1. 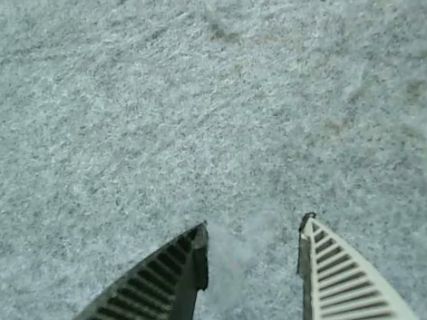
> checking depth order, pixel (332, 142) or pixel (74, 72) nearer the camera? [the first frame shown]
Should be pixel (332, 142).
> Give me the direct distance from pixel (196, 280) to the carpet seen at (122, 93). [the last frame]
It comes to 99 millimetres.
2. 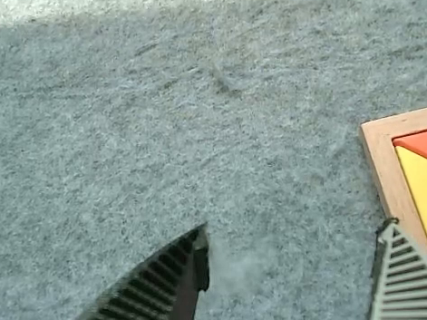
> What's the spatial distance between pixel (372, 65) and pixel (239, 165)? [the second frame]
About 77 millimetres.
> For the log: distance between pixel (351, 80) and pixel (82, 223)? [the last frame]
My estimate is 141 millimetres.
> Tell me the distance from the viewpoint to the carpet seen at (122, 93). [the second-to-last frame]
185 millimetres from the camera.
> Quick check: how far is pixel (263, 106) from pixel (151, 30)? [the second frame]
Around 79 millimetres.
